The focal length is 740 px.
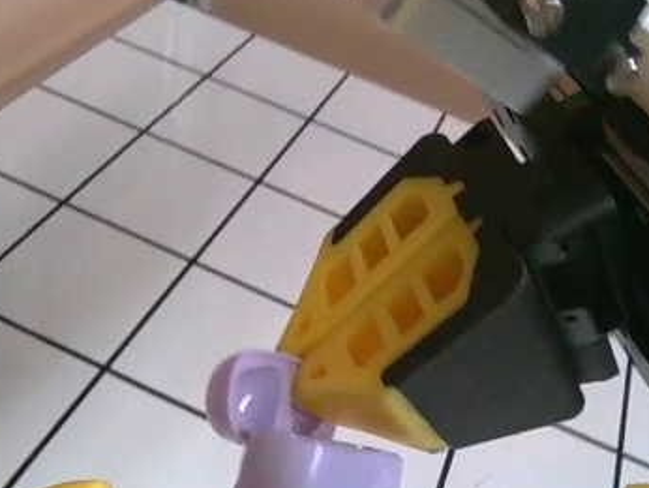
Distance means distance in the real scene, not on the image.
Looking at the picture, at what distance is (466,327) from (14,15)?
0.560 m

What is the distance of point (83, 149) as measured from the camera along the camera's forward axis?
0.555 m

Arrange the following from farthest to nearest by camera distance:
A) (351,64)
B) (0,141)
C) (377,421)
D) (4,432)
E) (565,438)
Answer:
1. (351,64)
2. (0,141)
3. (565,438)
4. (4,432)
5. (377,421)

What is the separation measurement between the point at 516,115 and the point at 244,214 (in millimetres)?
393

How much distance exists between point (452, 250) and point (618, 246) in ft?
0.109

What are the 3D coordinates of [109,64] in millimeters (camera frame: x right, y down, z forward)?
(-182, -152, 637)

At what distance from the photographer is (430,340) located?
149 millimetres

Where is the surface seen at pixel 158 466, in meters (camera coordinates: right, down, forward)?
(-0.087, 0.116, 0.391)

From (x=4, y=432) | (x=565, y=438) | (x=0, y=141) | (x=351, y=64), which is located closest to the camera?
(x=4, y=432)

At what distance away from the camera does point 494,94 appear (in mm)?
121

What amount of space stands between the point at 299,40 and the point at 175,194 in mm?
314

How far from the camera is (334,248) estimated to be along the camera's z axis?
0.604 feet

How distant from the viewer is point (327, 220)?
21.74 inches

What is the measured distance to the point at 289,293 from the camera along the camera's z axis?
1.624 feet

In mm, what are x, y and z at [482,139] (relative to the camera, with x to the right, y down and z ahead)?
(36, -24, 169)

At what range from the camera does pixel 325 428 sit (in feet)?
0.581

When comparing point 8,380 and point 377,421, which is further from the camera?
point 8,380

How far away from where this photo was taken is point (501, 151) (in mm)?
161

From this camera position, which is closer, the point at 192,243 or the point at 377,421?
the point at 377,421

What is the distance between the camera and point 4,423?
393 millimetres

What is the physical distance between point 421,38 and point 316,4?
681mm

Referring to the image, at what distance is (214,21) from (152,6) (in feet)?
0.223

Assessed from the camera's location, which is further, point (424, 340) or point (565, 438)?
point (565, 438)
